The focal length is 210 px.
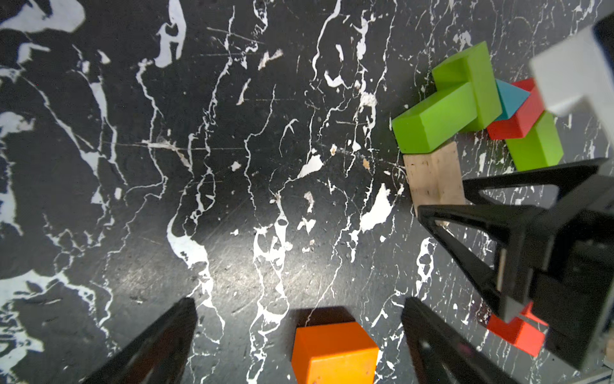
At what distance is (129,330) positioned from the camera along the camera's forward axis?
13.0 centimetres

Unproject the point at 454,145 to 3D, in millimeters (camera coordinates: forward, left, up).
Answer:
(172, -124, 33)

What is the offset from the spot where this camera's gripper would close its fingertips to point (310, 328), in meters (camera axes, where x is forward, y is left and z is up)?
(0.075, -0.009, -0.054)

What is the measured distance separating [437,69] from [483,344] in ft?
1.01

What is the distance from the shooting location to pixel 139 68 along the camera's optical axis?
0.391ft

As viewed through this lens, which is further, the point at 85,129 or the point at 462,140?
the point at 462,140

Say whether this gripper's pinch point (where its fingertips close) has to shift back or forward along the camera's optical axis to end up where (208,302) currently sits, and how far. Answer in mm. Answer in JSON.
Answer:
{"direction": "forward", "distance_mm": 49}

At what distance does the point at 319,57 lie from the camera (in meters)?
0.15

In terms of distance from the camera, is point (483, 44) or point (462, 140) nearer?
point (483, 44)

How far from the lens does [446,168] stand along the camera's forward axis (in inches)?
6.73

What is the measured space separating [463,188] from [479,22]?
154mm

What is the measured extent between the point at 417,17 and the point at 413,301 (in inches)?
8.24

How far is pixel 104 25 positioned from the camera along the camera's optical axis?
0.11m

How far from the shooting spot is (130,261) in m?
0.13

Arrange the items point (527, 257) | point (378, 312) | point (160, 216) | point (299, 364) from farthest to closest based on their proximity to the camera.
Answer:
point (378, 312) → point (299, 364) → point (160, 216) → point (527, 257)

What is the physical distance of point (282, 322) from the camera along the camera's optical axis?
6.51 inches

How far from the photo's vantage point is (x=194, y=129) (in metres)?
0.13

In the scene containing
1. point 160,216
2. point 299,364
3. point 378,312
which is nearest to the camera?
point 160,216

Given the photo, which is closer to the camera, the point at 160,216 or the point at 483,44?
the point at 160,216

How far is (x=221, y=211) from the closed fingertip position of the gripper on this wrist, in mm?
79

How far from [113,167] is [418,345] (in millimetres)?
170

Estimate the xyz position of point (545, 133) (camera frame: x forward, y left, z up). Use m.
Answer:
(0.213, -0.244, 0.051)

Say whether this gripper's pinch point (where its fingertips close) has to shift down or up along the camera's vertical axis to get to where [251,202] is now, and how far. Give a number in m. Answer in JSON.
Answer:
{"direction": "up", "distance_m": 0.041}

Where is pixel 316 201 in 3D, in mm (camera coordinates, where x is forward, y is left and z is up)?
(166, -13, -10)

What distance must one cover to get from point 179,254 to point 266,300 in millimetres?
68

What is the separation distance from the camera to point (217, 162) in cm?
13.8

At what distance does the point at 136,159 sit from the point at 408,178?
0.670ft
